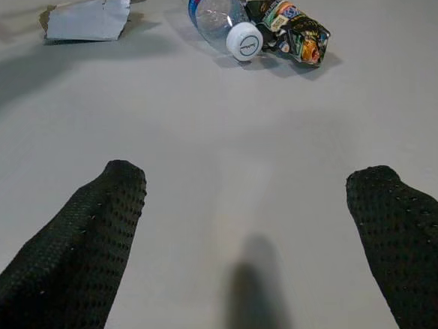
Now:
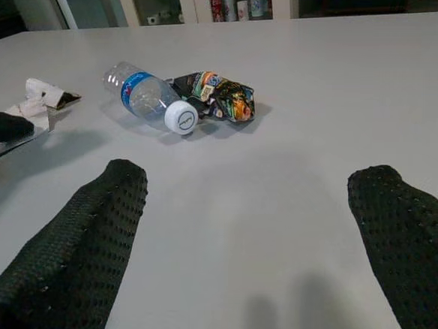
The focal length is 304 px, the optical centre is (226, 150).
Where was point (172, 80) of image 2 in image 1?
[245, 2]
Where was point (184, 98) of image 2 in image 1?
[252, 22]
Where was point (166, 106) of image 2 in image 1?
[233, 25]
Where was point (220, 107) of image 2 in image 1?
[289, 40]
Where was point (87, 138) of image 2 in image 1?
[145, 40]
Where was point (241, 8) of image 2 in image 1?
out of view
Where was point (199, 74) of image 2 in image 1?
[276, 2]
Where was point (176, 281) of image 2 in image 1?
[197, 198]
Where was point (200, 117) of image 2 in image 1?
[263, 49]
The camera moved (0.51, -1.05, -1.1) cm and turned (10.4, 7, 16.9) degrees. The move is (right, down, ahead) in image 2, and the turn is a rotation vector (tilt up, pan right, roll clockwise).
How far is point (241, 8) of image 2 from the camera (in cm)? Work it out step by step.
Same point in image 1: out of view, so can't triangulate
Depth by eye ≈ 108.1 cm
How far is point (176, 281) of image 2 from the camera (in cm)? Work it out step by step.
Same point in image 1: (197, 198)
Lens distortion: small
Without the rotation = (197, 198) rotated by (-10.4, -7, -16.9) degrees = (182, 270)
Shift in y = 270 - 281 = -11 px
Pixels from centre = 270 - 150 = 120 px
Depth = (focal length × move down - pixels from centre × move ahead) / shift = (304 × (-1.05) - 120 × (-1.1)) / (-11) = (-319.2 - (-132)) / (-11) = -187.2 / (-11) = 17.0 cm
